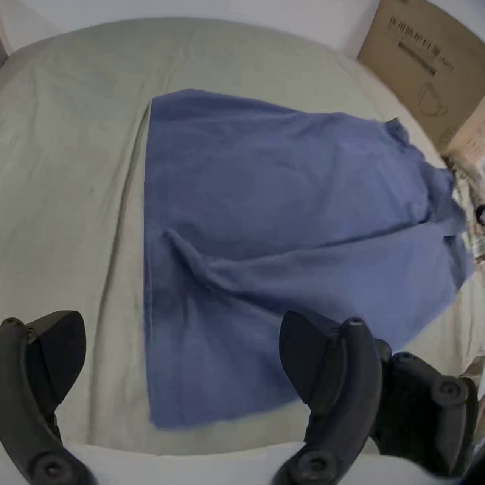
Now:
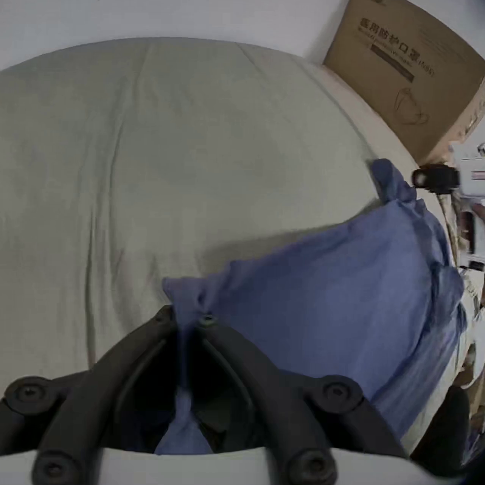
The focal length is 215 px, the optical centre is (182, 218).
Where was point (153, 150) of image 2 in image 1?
[202, 80]
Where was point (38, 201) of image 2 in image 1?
[110, 99]
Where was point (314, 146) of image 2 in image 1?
[334, 103]
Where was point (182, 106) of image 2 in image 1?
[225, 61]
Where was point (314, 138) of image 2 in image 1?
[334, 99]
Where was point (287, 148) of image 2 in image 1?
[309, 98]
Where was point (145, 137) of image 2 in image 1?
[196, 74]
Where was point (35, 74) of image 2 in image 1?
[99, 35]
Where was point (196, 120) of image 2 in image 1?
[236, 70]
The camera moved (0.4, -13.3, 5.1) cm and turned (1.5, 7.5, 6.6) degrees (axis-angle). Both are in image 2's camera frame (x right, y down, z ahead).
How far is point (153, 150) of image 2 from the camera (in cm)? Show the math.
In image 1: (202, 80)
Lens distortion: too large to triangulate
Depth ≈ 26.1 cm
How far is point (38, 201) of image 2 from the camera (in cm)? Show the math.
In image 1: (110, 99)
Lens distortion: too large to triangulate
Depth ≈ 20.9 cm
